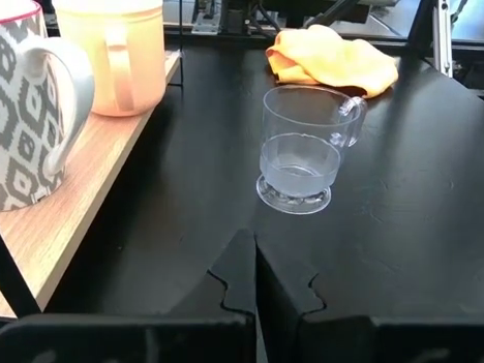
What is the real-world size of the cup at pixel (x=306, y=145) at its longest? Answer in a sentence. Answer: I'd guess 10.7 centimeters.
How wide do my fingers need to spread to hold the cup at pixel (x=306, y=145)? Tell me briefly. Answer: Around 6.5 centimeters, I'd say.
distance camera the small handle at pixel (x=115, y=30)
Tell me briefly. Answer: Looks like 25.5 centimeters.
